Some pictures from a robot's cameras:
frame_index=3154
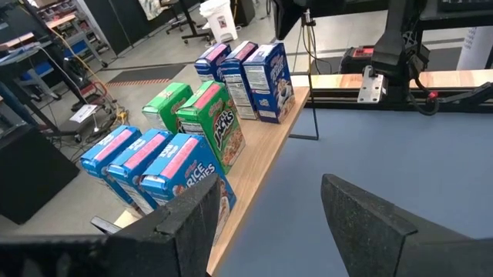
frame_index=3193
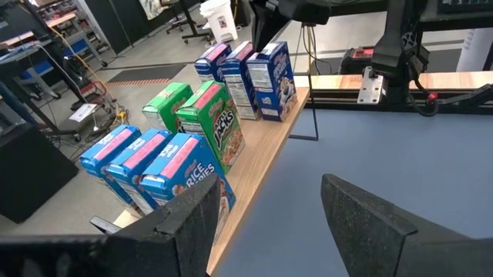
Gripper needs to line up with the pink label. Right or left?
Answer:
Left.
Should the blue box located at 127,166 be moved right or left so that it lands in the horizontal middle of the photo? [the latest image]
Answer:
Right.
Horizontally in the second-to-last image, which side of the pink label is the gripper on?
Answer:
Right.
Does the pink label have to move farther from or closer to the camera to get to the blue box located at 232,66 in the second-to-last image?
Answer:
Farther.
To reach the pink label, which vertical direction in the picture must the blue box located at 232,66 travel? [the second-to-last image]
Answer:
Down.
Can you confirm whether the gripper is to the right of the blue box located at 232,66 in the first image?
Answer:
Yes.
